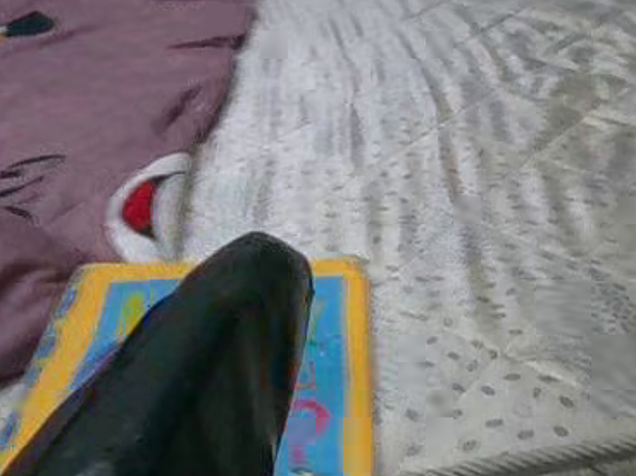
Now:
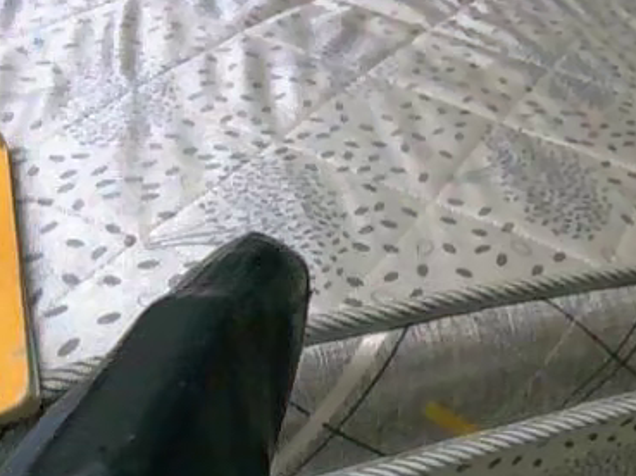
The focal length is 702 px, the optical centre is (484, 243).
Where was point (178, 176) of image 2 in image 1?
[515, 297]
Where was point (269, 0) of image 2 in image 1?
[550, 124]
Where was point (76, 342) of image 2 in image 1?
[474, 442]
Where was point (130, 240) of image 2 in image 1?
[492, 354]
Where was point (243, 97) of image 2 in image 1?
[549, 220]
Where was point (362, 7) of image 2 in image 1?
[629, 125]
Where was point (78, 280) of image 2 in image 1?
[462, 389]
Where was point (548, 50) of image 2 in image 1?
out of view
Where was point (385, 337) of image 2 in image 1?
out of view
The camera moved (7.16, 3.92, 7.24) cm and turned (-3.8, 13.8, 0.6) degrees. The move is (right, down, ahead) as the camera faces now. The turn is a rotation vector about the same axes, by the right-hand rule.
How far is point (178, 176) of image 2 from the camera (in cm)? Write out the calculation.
In image 1: (515, 297)
Lens distortion: small
Without the rotation = (515, 297) rotated by (3.8, -13.8, -0.6) degrees = (345, 251)
Disparity in x = 345 - 178 = 167 px
Pixels from centre = 345 - 484 = -139 px
Depth = (focal length * move right - pixels from centre * move ahead) / disparity = (702 * 7.16 - (-139) * 7.24) / 167 = (5026.32 - (-1006.36)) / 167 = 6032.68 / 167 = 36.1 cm
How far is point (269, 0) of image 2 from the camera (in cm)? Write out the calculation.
In image 1: (550, 124)
Lens distortion: small
Without the rotation = (550, 124) rotated by (3.8, -13.8, -0.6) degrees = (378, 74)
Disparity in x = 378 - 269 = 109 px
Pixels from centre = 378 - 484 = -106 px
Depth = (focal length * move right - pixels from centre * move ahead) / disparity = (702 * 7.16 - (-106) * 7.24) / 109 = (5026.32 - (-767.44)) / 109 = 5793.76 / 109 = 53.2 cm
